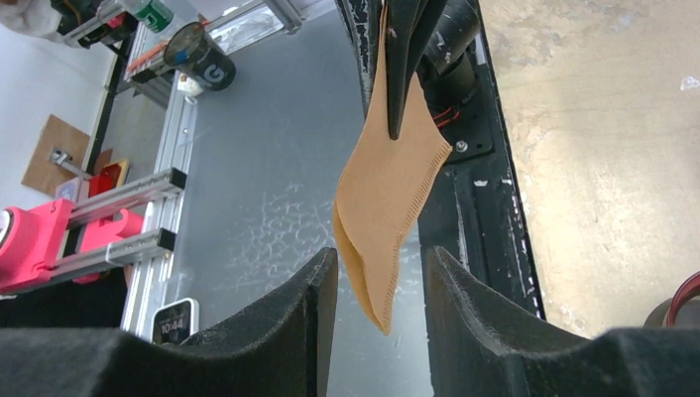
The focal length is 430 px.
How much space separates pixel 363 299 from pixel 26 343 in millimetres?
143

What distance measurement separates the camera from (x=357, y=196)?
0.163 metres

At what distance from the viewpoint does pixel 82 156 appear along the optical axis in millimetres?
2677

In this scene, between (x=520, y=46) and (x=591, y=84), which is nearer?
(x=591, y=84)

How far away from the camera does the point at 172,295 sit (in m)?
0.637

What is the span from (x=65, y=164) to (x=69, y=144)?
0.165 m

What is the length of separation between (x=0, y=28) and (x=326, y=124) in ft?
8.889

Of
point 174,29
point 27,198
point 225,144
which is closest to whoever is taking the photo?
point 225,144

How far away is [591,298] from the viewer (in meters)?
0.365

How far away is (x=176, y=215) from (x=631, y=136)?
63.5 centimetres

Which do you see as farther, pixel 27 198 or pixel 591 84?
pixel 27 198

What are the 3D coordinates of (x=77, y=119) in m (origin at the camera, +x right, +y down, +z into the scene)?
(-1.629, -0.472, 2.725)

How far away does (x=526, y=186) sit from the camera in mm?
438

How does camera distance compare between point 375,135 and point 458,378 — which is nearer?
point 458,378

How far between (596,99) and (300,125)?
391 millimetres

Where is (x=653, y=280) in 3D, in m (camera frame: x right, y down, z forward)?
(0.261, 0.070, 0.345)

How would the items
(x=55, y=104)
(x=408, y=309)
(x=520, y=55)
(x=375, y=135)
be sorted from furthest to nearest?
(x=55, y=104)
(x=520, y=55)
(x=408, y=309)
(x=375, y=135)

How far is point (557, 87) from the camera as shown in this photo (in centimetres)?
46.6

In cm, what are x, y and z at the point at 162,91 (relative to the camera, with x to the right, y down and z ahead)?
(-47.4, -27.0, 113.9)

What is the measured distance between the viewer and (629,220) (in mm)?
374

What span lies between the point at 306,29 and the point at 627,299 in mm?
618

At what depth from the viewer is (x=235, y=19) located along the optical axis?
85.5 cm

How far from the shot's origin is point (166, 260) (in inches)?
26.55
